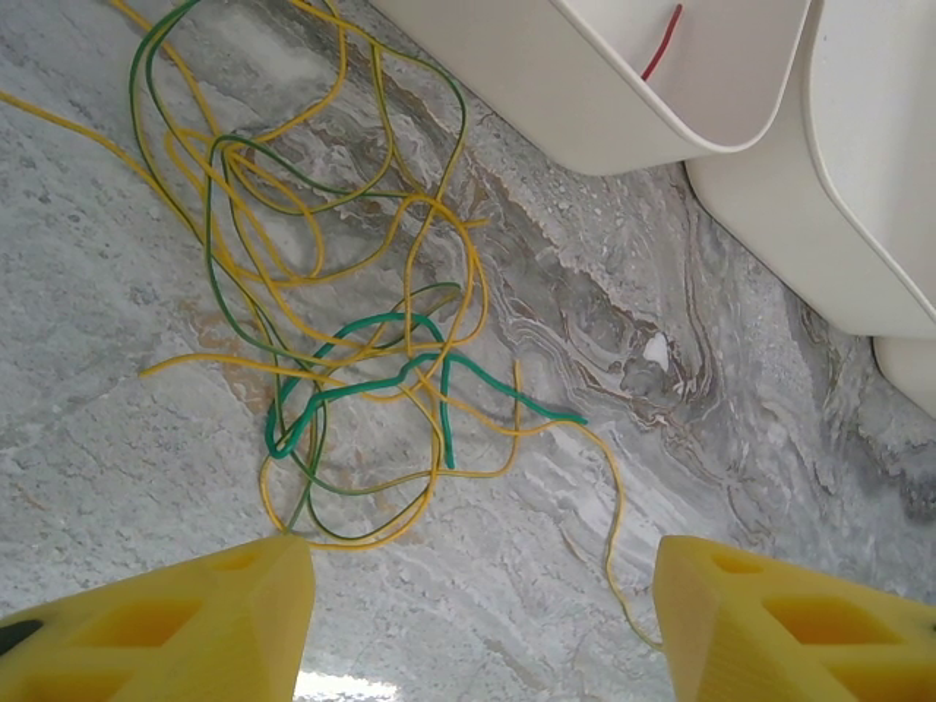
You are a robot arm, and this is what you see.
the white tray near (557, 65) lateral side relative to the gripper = right
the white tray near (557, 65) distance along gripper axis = 146 millimeters
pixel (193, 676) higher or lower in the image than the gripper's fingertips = lower
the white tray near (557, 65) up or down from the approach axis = up
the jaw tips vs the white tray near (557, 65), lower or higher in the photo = lower
